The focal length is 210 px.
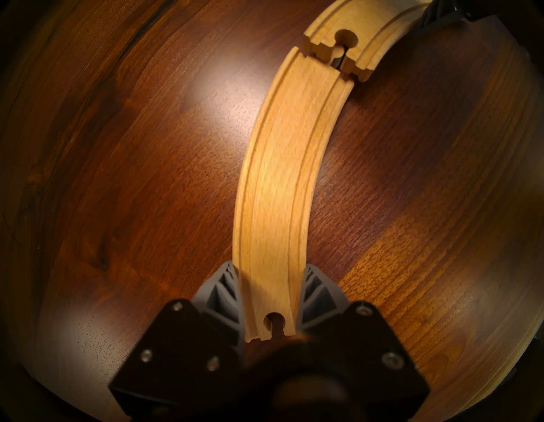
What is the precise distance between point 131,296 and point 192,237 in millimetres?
65

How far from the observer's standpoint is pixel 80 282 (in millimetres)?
134

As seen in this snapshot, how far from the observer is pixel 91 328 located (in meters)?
0.137

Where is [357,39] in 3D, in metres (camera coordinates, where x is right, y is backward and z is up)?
(0.045, -0.093, 0.090)

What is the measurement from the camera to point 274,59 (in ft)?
0.382

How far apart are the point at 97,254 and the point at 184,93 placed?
127mm

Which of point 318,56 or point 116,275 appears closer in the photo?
point 318,56

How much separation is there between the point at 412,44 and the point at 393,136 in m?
0.071

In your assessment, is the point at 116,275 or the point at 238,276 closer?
the point at 238,276

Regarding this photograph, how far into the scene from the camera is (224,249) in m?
0.125

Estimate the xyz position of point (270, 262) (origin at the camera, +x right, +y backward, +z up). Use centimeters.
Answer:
(0.0, -11.0, -2.7)

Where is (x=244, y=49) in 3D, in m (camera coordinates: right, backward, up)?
(-0.017, -0.117, 0.101)

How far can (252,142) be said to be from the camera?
10.7cm

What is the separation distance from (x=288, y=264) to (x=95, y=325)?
6.52 inches

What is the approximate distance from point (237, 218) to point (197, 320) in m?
0.054

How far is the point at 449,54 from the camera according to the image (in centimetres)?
10.8

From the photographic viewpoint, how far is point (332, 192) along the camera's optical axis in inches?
4.70

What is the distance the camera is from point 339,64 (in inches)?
4.22

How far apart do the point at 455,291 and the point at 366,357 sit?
11.5cm

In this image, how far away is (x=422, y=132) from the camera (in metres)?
0.114
